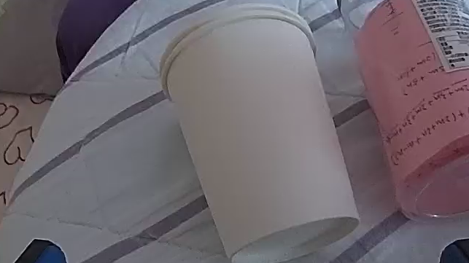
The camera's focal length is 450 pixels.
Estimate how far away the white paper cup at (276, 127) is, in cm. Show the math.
Physical size ≈ 5.7 cm
Edges: (189, 151), (330, 113)
Size in pixels = √((330 - 189)² + (151 - 113)²) = 146 px
Depth = focal length × physical size / size in pixels = 450 × 5.7 / 146 = 17.6 cm
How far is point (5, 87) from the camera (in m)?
0.850
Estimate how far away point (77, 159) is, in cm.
22.3
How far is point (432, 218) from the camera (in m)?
0.186
